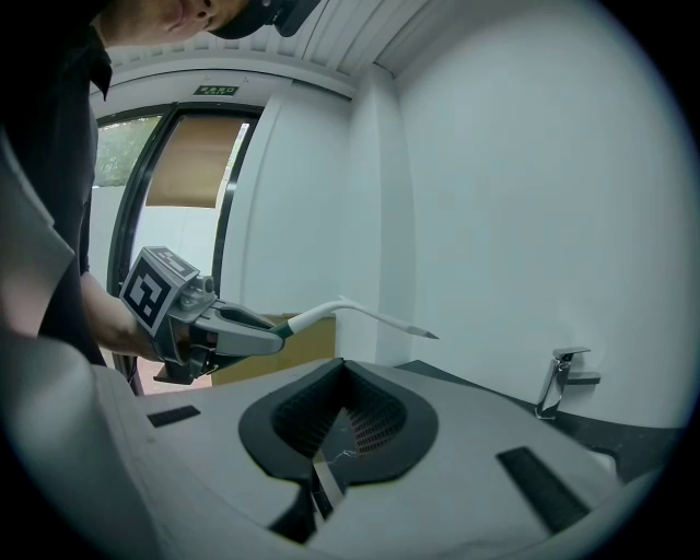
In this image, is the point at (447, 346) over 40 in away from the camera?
No
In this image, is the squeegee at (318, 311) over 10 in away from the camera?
No
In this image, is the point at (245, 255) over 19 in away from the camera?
Yes
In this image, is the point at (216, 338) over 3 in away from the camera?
Yes
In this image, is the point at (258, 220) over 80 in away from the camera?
No
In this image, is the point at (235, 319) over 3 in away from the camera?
Yes
